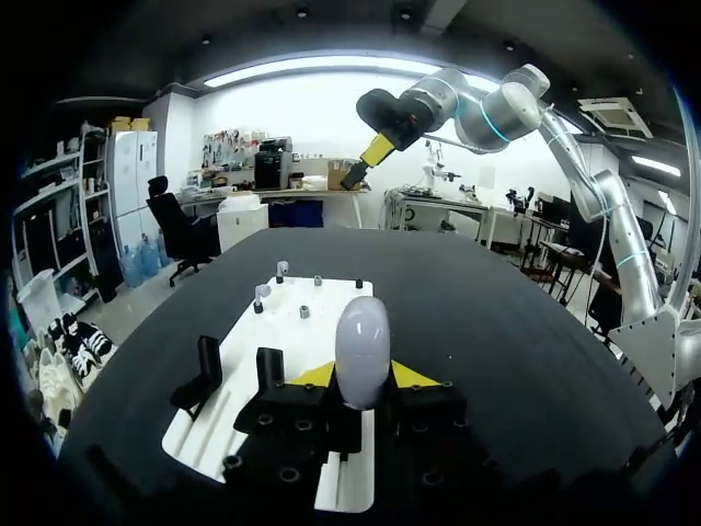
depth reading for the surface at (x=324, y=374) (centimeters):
9.9
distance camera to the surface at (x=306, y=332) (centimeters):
23.5
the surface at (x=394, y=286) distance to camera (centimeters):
36.3
